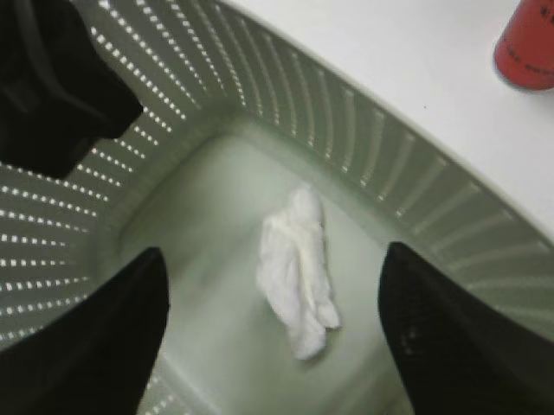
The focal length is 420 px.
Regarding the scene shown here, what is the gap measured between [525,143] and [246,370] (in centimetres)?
24.4

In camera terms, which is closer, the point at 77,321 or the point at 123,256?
the point at 77,321

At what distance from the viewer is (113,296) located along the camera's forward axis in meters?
0.090

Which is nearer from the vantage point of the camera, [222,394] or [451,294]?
[451,294]

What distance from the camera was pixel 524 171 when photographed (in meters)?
0.286

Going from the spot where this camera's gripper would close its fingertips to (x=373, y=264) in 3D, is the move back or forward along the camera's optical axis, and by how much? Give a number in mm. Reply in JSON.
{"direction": "forward", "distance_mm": 164}

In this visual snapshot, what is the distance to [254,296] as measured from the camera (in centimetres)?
29.9

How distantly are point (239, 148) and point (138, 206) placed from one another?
0.091 meters

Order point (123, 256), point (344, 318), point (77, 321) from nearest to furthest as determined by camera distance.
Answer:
point (77, 321)
point (344, 318)
point (123, 256)

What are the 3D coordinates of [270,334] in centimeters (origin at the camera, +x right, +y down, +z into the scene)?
(-0.6, 9.7, 29.0)

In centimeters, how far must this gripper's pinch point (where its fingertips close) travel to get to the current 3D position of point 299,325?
17.4

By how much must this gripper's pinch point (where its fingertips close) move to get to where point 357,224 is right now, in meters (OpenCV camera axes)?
(0.055, -0.003, 0.173)

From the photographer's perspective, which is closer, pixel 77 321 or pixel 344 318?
pixel 77 321

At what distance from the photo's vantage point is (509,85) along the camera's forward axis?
0.304 metres

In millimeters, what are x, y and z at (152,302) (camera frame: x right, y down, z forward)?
(-33, 29, 110)

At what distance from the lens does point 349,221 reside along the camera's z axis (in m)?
0.297

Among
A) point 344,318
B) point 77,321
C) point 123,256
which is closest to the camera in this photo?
point 77,321

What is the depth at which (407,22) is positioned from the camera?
1.113 ft

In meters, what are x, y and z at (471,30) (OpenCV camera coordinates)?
(0.146, -0.123, 0.326)

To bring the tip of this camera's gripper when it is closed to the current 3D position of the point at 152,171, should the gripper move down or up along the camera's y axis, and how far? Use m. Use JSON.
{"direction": "up", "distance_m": 0.041}

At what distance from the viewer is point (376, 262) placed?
28.6cm

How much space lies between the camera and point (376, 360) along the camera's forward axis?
0.268 meters

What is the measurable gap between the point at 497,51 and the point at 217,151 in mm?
216

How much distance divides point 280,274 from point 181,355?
0.090m

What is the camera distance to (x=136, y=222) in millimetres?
329

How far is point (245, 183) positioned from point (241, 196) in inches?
0.41

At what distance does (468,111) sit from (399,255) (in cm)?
23.3
